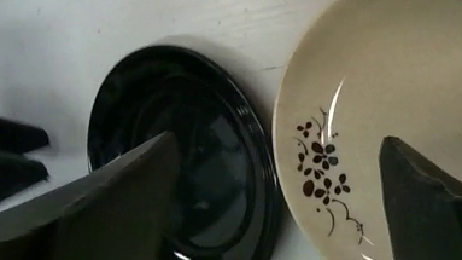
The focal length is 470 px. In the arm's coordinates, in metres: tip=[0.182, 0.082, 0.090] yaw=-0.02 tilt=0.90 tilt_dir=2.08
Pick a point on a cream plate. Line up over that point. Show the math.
Cream plate: at (416, 56)
Where the gripper would land: (374, 111)
Error right in the image ≈ 0.018 m
Error up in the image ≈ 0.025 m
Image right, in the arm's axes = (cos(yaw), sin(yaw)) = (cos(-0.02), sin(-0.02)) = (1.000, -0.020)
Image up, in the arm's axes = (-sin(yaw), cos(yaw)) = (0.020, 1.000)
Move = error right × image right + error up × image up = 0.018 × (1.000, -0.020) + 0.025 × (0.020, 1.000) = (0.018, 0.025) m
Goal = tip + move = (0.182, 0.082) + (0.018, 0.025) = (0.200, 0.107) m
Distance to move = √(0.018² + 0.025²) = 0.031 m
Lined up before the move (within 0.02 m)? 0.031 ≥ 0.02, so no
